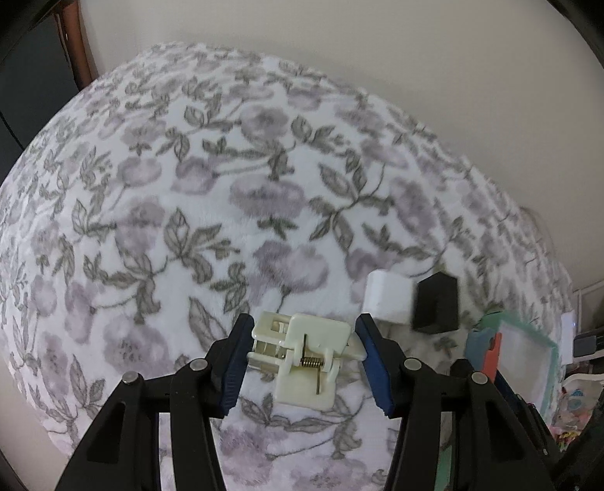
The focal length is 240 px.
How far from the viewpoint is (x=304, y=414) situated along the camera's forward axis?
156 millimetres

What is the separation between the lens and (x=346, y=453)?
0.474 feet

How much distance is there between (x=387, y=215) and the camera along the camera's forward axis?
0.781 ft

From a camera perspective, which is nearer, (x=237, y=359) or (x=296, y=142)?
(x=237, y=359)

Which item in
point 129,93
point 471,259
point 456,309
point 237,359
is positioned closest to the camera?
point 237,359

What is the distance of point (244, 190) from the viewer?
22.2 cm

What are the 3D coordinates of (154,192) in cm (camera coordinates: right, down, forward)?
(-15.0, -5.6, 20.6)

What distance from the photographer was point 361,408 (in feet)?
0.535

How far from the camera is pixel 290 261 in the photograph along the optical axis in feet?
0.666

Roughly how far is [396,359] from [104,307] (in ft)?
0.754

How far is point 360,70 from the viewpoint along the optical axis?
0.323 metres

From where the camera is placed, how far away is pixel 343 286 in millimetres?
202

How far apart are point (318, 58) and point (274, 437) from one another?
1.735 ft

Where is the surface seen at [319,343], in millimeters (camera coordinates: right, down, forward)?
(7, 36, 83)

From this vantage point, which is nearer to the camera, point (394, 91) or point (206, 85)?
point (206, 85)

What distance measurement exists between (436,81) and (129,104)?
0.487 meters

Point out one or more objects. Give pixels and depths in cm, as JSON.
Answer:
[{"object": "floral blanket", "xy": [187, 186], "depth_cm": 21.5}, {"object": "cream clip", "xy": [304, 355], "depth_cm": 8.2}]

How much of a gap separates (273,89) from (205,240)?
0.250m
